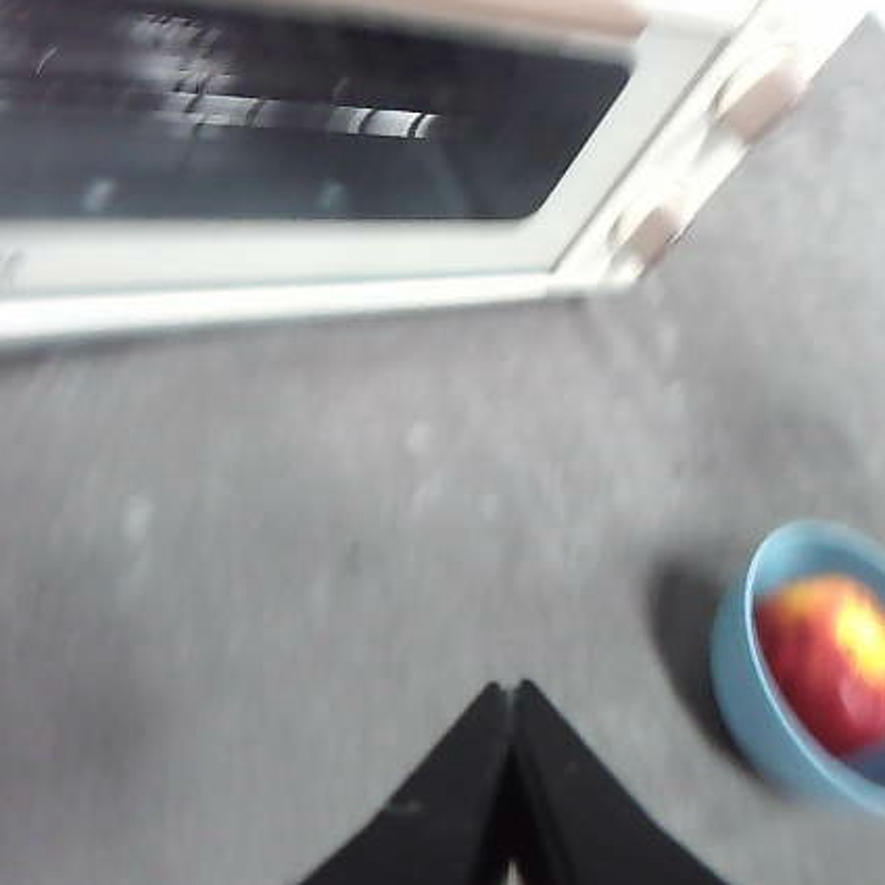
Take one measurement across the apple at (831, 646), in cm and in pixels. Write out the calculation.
Actual size ~ 7.2 cm
Opposite edges: (799, 582), (881, 746)
Apparent size = sqrt((881 - 799)**2 + (746 - 582)**2) = 183 px
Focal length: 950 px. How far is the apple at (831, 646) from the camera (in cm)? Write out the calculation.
Distance = focal length * actual size / apparent size = 950 * 7.2 / 183 = 37.4 cm
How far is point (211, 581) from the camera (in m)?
0.344
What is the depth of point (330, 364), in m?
0.423
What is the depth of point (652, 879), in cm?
7.4
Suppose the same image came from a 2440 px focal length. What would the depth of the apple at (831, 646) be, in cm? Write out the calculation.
Distance = focal length * actual size / apparent size = 2440 * 7.2 / 183 = 96.0 cm
